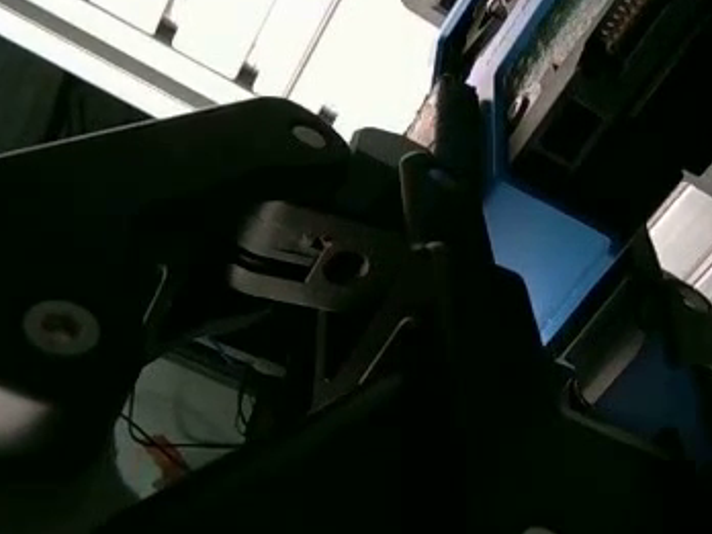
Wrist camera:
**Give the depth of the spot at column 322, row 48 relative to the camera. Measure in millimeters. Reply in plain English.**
361 millimetres or so.

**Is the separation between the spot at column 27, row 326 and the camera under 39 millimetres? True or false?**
false

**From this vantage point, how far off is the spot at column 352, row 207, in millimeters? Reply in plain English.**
115 millimetres, roughly.

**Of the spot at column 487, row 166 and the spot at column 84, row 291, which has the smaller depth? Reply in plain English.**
It looks like the spot at column 84, row 291 is nearer.

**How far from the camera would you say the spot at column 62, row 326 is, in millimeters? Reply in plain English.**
Close to 77 millimetres.

